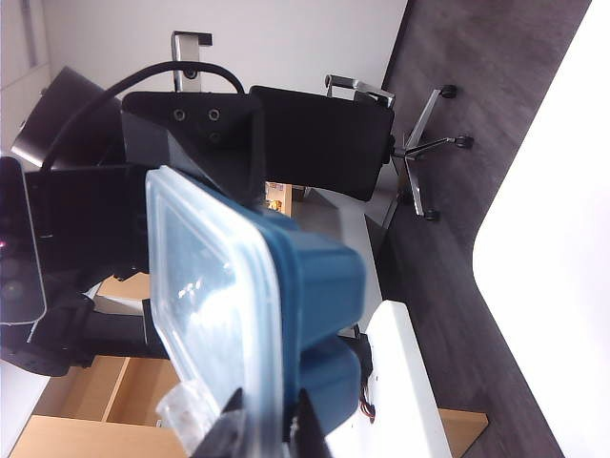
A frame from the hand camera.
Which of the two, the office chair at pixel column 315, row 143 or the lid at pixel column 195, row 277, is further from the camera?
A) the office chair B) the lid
A) the office chair
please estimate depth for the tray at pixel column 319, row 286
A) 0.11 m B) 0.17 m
A) 0.11 m
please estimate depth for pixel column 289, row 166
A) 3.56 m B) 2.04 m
B) 2.04 m
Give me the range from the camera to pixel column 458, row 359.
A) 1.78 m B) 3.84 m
A) 1.78 m
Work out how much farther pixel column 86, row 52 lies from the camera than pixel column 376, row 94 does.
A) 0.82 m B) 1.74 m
A) 0.82 m
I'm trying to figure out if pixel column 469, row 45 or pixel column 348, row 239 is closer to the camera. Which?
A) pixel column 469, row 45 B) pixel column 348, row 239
A) pixel column 469, row 45
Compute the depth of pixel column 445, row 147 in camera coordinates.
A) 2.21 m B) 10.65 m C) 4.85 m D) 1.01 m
A) 2.21 m
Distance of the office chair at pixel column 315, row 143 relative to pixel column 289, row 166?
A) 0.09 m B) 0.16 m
B) 0.16 m
